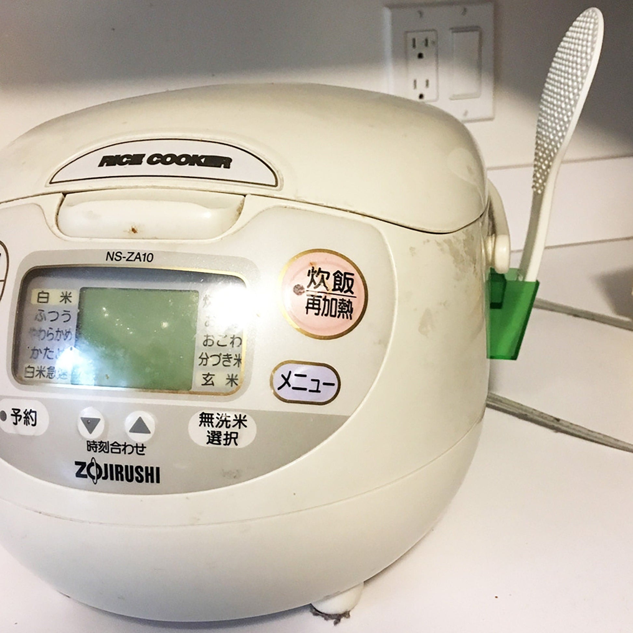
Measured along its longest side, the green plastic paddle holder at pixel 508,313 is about five centimetres.
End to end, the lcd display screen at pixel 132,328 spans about nine centimetres.
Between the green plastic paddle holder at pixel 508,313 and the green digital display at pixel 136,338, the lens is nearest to the green digital display.
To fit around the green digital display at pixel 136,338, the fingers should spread five centimetres.
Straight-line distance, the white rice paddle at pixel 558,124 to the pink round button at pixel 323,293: sixteen centimetres.
